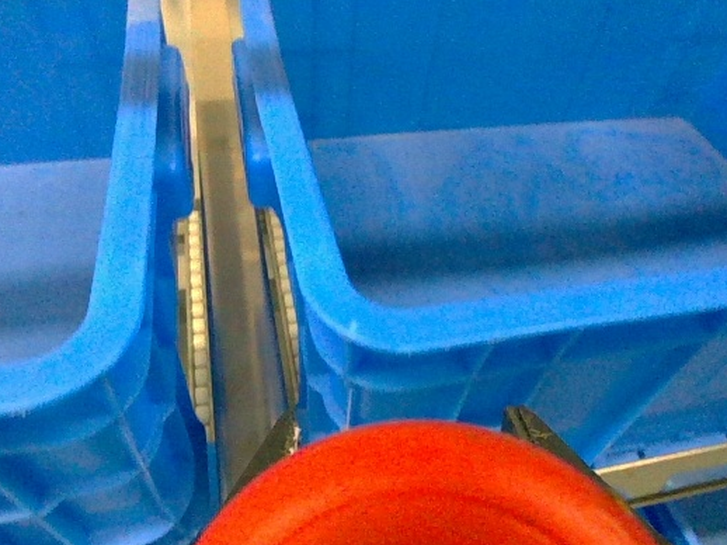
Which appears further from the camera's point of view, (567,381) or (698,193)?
(698,193)

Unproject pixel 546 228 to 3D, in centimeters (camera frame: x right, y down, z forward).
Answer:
(13.9, -3.3, 43.8)

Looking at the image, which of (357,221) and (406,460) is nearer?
(406,460)

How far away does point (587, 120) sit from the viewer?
523 mm

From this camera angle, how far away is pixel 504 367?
0.18m

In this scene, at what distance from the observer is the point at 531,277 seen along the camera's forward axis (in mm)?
404

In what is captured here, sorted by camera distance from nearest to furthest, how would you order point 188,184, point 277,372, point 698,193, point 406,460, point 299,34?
point 406,460
point 188,184
point 277,372
point 299,34
point 698,193

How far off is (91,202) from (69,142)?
0.05 m

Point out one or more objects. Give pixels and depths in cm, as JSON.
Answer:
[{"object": "narrow roller track", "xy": [212, 235], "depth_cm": 38.1}, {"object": "red button", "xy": [421, 535], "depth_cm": 6.5}, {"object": "blue box", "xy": [483, 325], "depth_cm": 15.7}]

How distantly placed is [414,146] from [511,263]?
0.13 metres

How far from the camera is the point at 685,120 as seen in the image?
21.15 inches

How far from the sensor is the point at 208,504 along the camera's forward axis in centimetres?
26.2

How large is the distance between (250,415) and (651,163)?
0.41m

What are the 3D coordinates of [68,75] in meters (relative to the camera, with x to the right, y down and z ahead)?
(-0.198, -0.132, 0.383)

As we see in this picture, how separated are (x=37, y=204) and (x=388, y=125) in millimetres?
274

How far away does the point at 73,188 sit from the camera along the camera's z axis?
0.42 m

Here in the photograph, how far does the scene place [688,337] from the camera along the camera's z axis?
192 millimetres

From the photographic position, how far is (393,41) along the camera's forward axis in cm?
42.0
